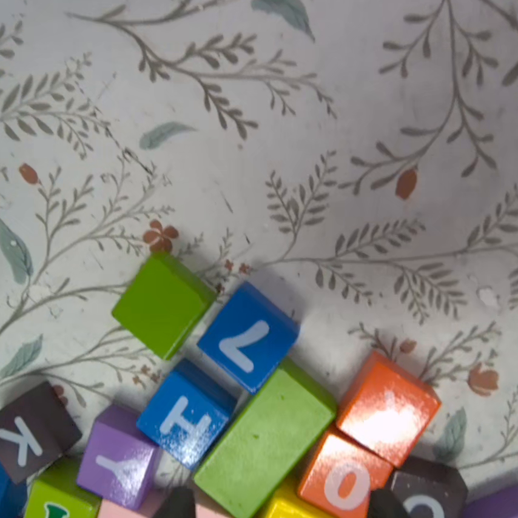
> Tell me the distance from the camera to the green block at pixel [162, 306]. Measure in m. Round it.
0.16
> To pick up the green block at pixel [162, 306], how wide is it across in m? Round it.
0.03
